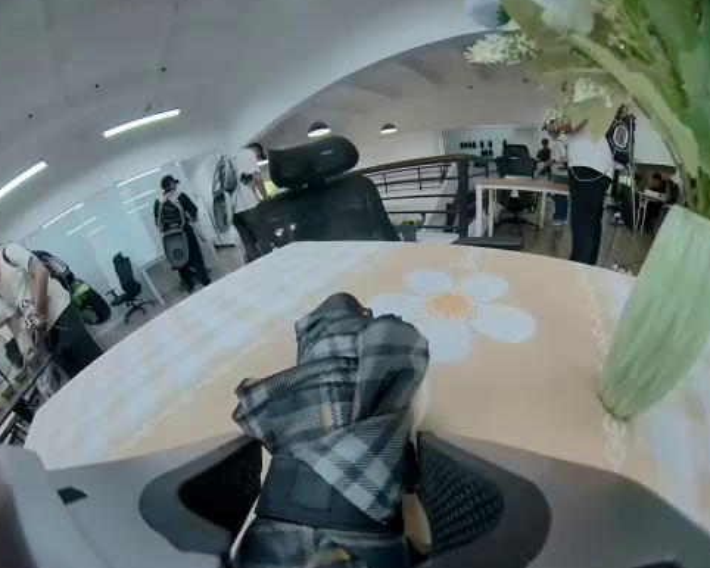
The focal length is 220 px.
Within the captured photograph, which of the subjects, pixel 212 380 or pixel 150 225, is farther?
pixel 150 225

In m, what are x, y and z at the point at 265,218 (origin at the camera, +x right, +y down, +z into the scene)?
(-0.295, -0.228, 0.714)

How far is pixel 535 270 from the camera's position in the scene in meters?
0.293

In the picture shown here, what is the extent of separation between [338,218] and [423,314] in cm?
67.9

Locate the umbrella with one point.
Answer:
[339, 399]

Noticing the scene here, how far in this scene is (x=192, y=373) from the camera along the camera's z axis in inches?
8.50

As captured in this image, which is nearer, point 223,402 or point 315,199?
point 223,402

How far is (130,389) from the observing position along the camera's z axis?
0.653ft

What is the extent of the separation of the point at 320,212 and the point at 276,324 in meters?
0.643

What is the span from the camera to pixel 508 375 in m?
0.153

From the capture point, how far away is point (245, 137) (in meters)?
3.860

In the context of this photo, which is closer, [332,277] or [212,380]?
[212,380]

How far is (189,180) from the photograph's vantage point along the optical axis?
3.907 m

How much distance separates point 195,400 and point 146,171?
5.434 m

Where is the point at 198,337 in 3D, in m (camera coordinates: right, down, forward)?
(-0.245, 0.078, 0.290)

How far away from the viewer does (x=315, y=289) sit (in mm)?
357

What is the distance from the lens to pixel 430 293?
0.285m

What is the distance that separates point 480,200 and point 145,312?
4.984 m
